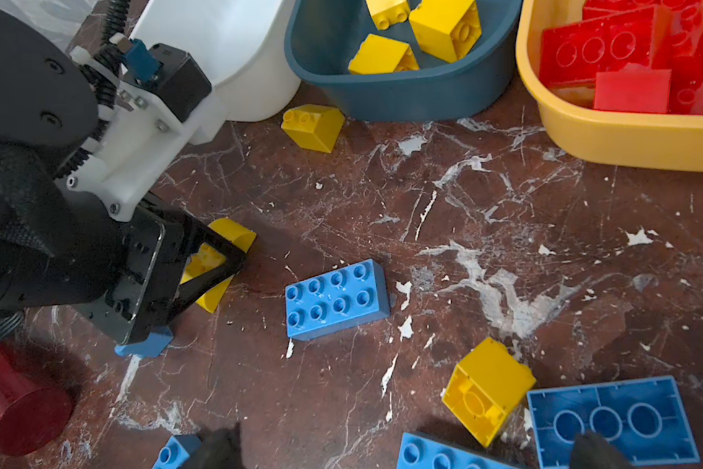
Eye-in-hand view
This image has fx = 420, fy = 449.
**Suppose a robot must pull the loose yellow lego seen at column 489, row 389, not push it, so it lines up with the image centre. Which side of the loose yellow lego seen at column 489, row 389 should the gripper hold, right or left?**
left

**Fill the blank with right or left so the sentence is correct for the camera view: 'The gripper is not to the ___ of the loose yellow lego seen at column 489, row 389.'**
right

